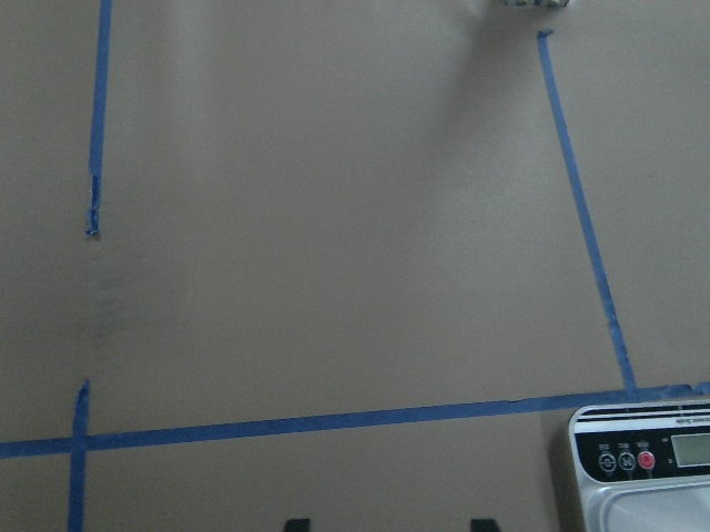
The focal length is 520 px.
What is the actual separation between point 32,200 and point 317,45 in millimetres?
271

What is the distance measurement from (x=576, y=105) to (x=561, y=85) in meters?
0.024

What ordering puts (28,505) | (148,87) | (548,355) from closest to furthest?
(28,505), (548,355), (148,87)

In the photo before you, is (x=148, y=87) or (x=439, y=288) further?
(x=148, y=87)

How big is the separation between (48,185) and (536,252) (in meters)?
0.393

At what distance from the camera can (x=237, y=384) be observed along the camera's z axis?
14.56 inches

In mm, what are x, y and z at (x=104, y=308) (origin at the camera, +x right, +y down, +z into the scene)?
(-183, 29, 376)

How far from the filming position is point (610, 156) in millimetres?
463

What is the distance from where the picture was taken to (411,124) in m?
0.453

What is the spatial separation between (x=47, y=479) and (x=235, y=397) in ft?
0.428

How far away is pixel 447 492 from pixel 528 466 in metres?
0.063

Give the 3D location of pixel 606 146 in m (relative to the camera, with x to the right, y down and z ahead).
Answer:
(0.227, -0.111, 0.466)

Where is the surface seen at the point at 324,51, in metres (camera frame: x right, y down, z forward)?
(-0.028, -0.197, 0.467)

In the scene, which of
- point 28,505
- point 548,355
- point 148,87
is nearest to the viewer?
point 28,505

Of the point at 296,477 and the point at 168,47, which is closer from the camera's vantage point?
the point at 296,477

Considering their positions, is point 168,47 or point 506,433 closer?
point 506,433

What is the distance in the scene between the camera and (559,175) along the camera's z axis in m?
0.451

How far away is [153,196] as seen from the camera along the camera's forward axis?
0.407m

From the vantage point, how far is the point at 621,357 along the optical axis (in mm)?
405

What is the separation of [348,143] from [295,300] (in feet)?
0.477

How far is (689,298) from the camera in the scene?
42.7cm

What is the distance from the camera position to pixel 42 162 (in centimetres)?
40.6

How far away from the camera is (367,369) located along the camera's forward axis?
0.383 meters
